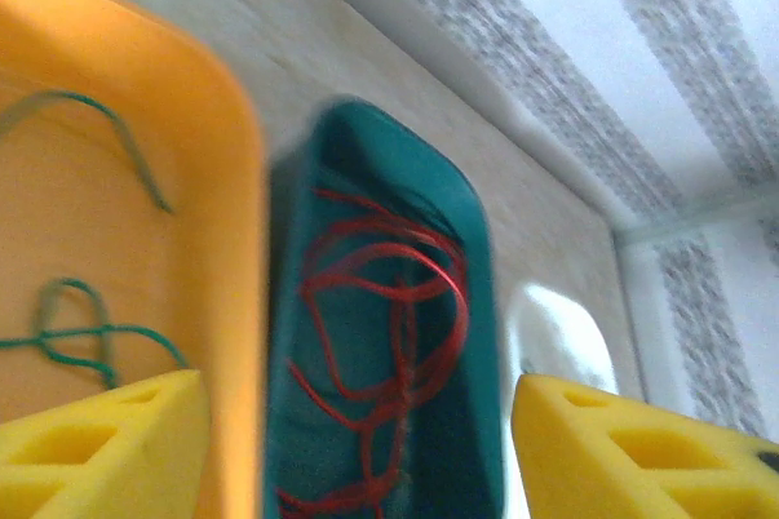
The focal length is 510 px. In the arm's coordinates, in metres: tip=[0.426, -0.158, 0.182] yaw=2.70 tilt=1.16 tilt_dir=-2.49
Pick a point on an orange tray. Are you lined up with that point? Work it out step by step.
Orange tray: at (231, 158)
Spot straight below the gripper: (55, 442)
Offset right in the picture ~ 0.027 m
Offset up in the picture ~ 0.119 m
Picture right, in the arm's axes = (cos(yaw), sin(yaw)) = (cos(2.70), sin(2.70)) = (-0.904, 0.427)
Picture up, in the arm's axes = (-sin(yaw), cos(yaw)) = (-0.427, -0.904)
Move = offset right * picture right + offset up * picture up = 0.027 * (-0.904, 0.427) + 0.119 * (-0.427, -0.904) = (-0.075, -0.096) m
Goal = tip + move = (0.426, -0.158) + (-0.075, -0.096) = (0.351, -0.254) m
Length of the move = sqrt((-0.075)**2 + (-0.096)**2) = 0.122 m
Lined up (within 0.02 m)? 0.122 >= 0.02, so no
